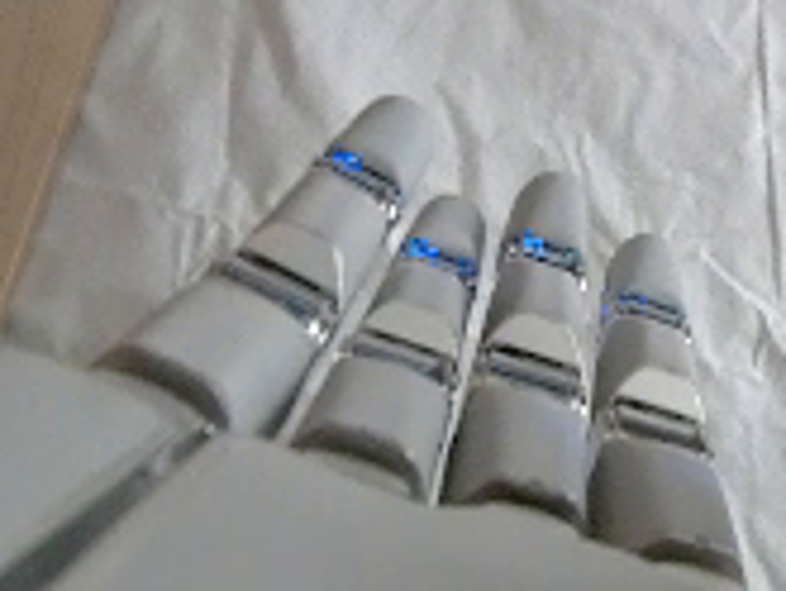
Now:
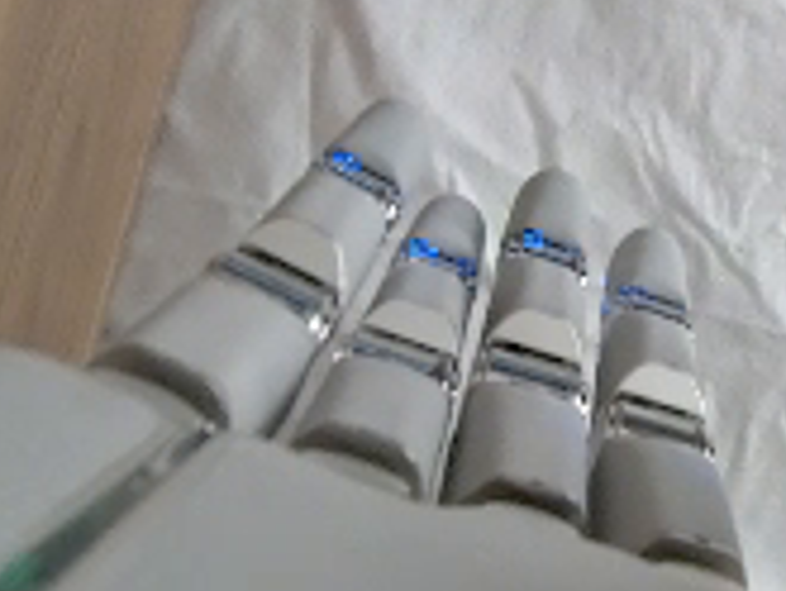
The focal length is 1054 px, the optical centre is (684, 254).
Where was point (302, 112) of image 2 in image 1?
[220, 113]
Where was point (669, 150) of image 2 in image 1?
[592, 170]
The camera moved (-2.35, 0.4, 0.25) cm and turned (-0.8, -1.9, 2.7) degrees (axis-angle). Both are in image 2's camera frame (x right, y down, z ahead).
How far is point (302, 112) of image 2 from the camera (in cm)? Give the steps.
Match in image 1: (220, 113)
Lens distortion: small, but non-square pixels can throw off triangulation
Depth: about 51.7 cm
